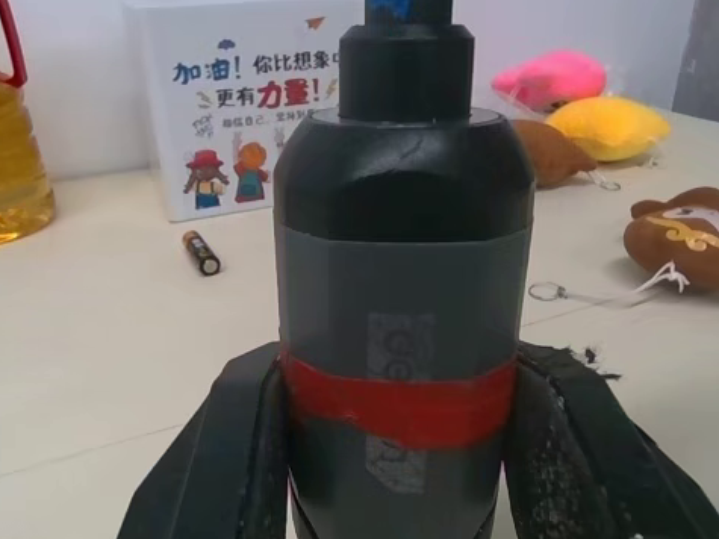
> What depth would a depth sensor at the camera report for the surface at (x=420, y=247)?
3 inches.
> What depth would a depth sensor at the camera report for the surface at (x=32, y=501)?
8 inches.
> What depth would a depth sensor at the camera report for the surface at (x=117, y=445)?
9 inches.
> What depth would a depth sensor at the camera report for the surface at (x=495, y=97)?
27 inches.
